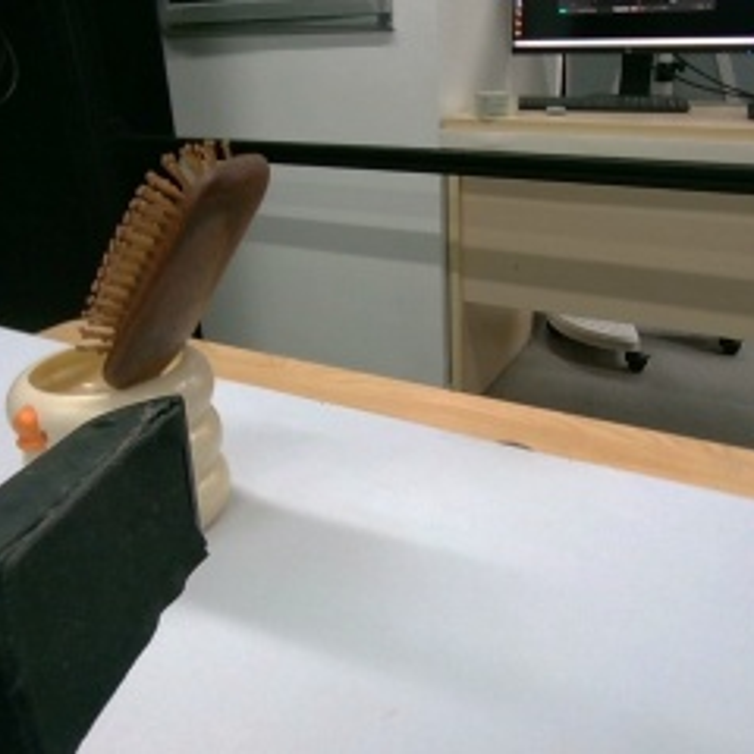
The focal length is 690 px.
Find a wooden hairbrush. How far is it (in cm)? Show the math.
Position in the image: (193, 205)
Edges: (114, 234), (211, 284)
Size in the image = √((211 - 114)² + (284 - 234)²) = 109 px
True size ≈ 4.8 cm
Distance = focal length · true size / size in the image = 690 · 4.8 / 109 = 30.4 cm
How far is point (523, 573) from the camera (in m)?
0.36
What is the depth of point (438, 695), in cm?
28.8
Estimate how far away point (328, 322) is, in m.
1.79
